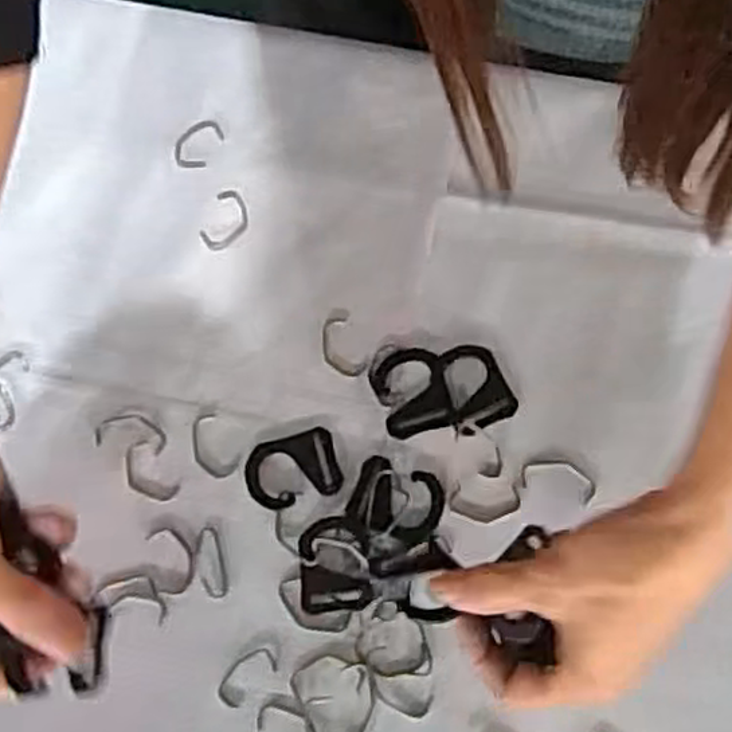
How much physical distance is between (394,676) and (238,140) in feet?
0.969

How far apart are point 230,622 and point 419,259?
20.2 centimetres

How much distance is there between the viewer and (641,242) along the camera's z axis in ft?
1.550

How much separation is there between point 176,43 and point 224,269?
14.4 centimetres

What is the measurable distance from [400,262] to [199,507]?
15.9 cm

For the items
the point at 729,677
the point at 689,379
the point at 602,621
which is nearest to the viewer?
the point at 602,621

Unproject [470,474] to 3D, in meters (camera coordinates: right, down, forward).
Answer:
(0.052, 0.053, 0.441)

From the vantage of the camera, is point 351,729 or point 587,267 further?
point 587,267

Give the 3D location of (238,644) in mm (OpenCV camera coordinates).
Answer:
(-56, 127, 432)

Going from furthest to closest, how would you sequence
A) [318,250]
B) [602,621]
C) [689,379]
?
[318,250], [689,379], [602,621]

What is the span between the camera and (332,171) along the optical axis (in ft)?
1.668

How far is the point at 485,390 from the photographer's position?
0.456 meters

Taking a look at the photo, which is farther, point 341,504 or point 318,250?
point 318,250

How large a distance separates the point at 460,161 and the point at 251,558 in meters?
0.234

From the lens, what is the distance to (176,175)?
51.9cm

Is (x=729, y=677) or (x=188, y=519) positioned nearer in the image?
(x=729, y=677)

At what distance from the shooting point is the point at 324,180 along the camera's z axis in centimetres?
50.6

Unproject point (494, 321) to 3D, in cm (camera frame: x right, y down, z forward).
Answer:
(6.8, -2.3, 46.8)

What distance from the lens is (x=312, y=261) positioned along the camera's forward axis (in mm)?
491

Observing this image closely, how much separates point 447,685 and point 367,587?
5.8 cm

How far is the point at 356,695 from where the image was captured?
41.7cm

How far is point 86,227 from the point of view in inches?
20.20

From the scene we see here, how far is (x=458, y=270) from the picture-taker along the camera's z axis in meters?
0.480
